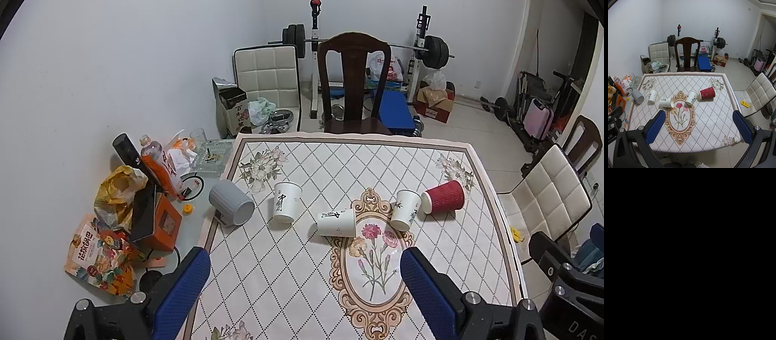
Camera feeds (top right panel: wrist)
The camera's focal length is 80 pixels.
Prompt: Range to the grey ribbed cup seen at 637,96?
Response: It's roughly 20.4 in from the lens.

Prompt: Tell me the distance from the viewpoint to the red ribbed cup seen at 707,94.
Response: The camera is 22.6 in from the red ribbed cup seen at 707,94.

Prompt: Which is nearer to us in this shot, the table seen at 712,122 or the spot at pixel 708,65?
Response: The table seen at 712,122, it seems.

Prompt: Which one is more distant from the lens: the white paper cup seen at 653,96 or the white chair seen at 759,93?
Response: Farther: the white chair

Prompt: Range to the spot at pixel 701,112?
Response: The camera is 21.2 in from the spot at pixel 701,112.

